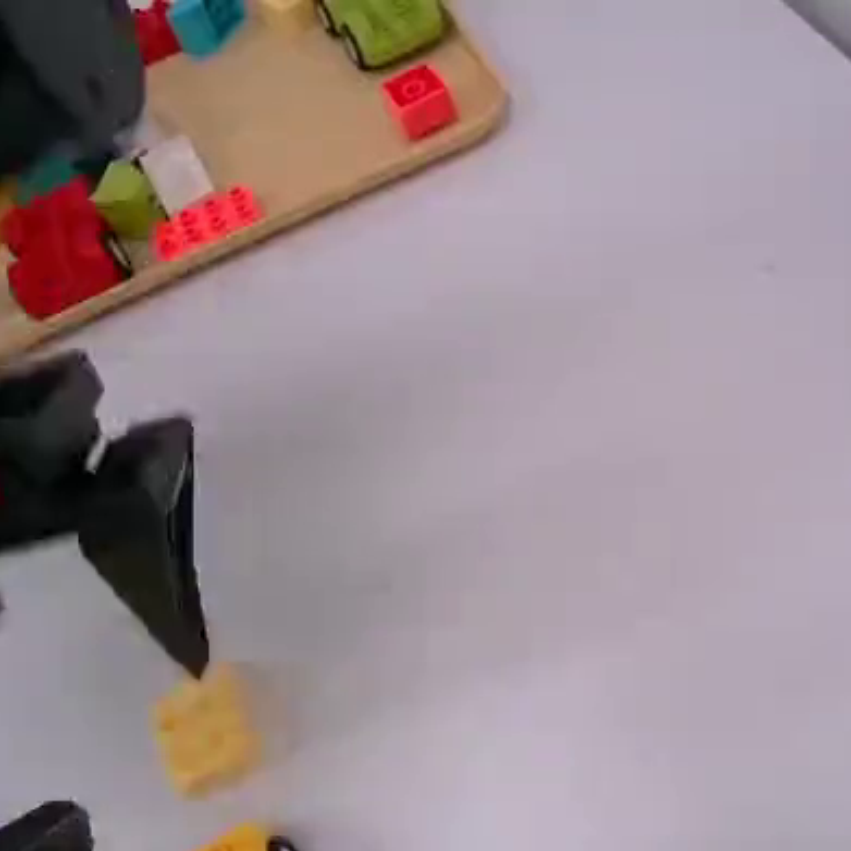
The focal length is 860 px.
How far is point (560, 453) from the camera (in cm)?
38.1
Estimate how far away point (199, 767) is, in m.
0.33
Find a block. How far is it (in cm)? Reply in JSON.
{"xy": [421, 99], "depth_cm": 47.8}
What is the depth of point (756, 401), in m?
0.37
